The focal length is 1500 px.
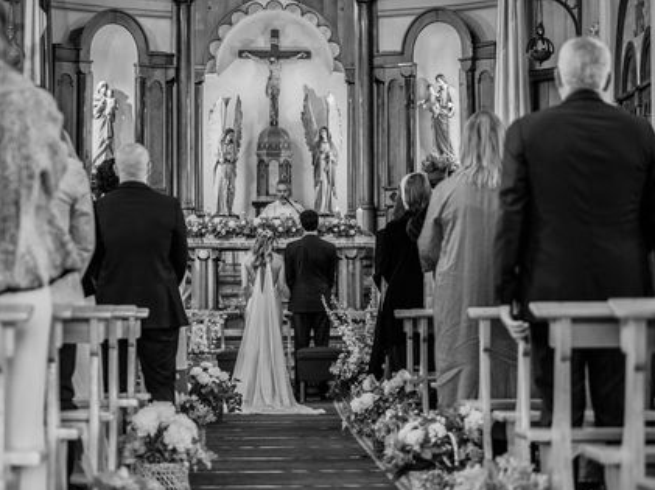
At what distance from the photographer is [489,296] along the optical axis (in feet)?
23.0

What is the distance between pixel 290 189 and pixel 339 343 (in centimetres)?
346

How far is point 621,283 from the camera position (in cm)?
514

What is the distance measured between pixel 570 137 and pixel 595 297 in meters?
0.56

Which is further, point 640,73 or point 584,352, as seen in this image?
point 640,73

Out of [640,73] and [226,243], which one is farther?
[226,243]

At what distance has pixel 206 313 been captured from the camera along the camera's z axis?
52.1 ft

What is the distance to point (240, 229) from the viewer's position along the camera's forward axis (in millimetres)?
17636

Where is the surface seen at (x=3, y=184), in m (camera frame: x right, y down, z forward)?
(-0.91, -0.17, 4.23)

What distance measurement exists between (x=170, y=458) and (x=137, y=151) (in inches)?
62.2

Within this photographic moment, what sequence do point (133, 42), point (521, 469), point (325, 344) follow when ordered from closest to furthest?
point (521, 469), point (325, 344), point (133, 42)

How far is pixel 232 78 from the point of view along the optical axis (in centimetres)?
1959

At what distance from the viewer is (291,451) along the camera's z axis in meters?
9.05

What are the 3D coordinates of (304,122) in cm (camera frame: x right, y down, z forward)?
(-30, -159, 1950)

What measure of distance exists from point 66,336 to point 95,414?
34cm

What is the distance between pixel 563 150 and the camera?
203 inches

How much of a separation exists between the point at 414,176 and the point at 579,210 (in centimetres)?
372

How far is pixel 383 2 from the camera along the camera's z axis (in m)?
19.0

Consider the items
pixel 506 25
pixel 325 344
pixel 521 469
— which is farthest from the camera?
pixel 506 25

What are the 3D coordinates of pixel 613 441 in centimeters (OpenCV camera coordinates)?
(95, 65, 500)

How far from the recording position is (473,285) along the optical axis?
7007 millimetres

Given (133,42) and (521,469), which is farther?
(133,42)

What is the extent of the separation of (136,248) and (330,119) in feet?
39.1
